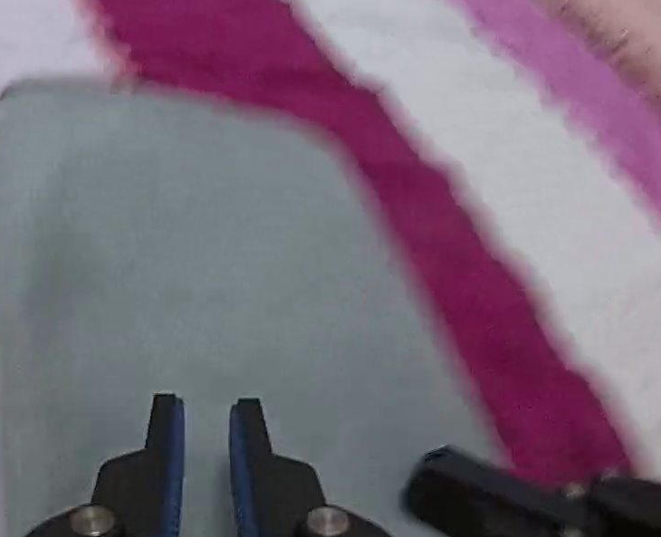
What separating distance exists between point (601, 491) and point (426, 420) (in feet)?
0.212

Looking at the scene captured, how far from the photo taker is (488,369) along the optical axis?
0.242 meters

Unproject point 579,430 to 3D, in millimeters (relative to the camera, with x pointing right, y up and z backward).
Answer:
(123, -75, -240)

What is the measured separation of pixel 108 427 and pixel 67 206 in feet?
0.225

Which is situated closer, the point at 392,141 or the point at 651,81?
the point at 392,141

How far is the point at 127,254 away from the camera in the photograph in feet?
0.490

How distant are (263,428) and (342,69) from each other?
13.21 inches

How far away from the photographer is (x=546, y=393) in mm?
247

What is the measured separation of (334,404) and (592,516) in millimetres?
91

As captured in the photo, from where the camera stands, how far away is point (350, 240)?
7.88 inches

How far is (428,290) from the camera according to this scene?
259mm

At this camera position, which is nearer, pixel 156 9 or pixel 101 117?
pixel 101 117

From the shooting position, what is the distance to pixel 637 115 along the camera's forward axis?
72.0cm

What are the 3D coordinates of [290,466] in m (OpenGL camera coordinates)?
(-0.006, -0.035, -0.094)

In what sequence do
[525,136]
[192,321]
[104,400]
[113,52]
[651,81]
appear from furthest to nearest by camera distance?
1. [651,81]
2. [525,136]
3. [113,52]
4. [192,321]
5. [104,400]

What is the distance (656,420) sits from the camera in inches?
10.95

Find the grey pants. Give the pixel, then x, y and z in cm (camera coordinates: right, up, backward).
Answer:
(168, 268), at (-4.6, 0.0, -15.4)

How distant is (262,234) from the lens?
180 millimetres
